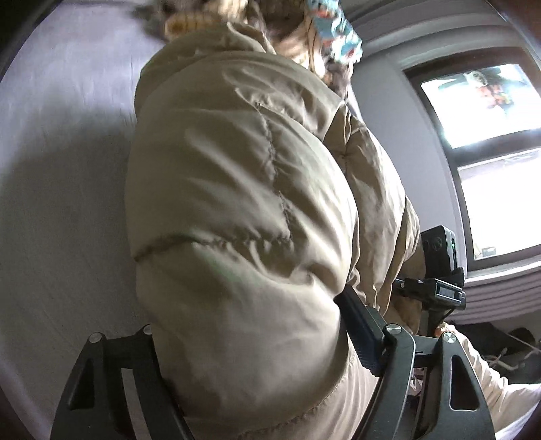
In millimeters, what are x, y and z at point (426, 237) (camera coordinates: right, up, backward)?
(175, -6, -189)

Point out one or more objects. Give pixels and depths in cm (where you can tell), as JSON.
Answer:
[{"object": "folded beige puffer jacket", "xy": [243, 216], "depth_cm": 7.1}, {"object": "lilac bed", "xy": [61, 176]}]

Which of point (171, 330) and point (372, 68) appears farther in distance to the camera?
point (372, 68)

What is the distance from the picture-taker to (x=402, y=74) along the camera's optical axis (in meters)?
0.88

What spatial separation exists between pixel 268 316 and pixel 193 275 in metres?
0.03

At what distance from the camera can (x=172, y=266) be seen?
0.07 meters

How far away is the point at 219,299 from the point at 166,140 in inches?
2.73

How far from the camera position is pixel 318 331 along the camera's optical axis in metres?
0.07

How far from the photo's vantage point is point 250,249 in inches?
2.76

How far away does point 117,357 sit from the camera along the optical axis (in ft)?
0.19

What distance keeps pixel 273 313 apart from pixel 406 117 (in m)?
1.37

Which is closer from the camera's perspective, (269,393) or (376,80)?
(269,393)

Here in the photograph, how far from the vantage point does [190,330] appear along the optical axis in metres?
0.06

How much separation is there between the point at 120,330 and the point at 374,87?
5.250 ft

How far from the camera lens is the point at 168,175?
75 mm

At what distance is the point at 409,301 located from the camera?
7.15 inches

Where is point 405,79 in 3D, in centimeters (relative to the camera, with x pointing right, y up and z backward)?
(86.7, 98.6, -87.1)
